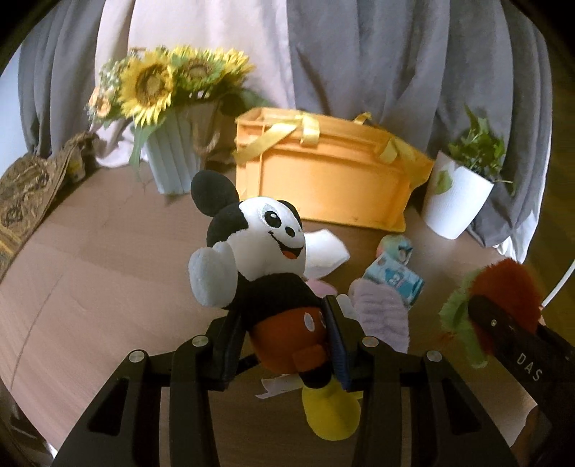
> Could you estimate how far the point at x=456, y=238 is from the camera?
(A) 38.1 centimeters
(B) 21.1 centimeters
A
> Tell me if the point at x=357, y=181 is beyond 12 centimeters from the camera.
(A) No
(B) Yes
B
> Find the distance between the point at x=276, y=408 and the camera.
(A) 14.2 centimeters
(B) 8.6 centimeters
A
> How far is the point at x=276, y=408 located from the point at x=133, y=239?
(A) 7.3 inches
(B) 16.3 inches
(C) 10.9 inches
C
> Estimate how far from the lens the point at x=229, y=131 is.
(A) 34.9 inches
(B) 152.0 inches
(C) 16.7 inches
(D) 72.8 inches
C
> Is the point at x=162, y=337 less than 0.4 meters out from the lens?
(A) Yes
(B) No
A
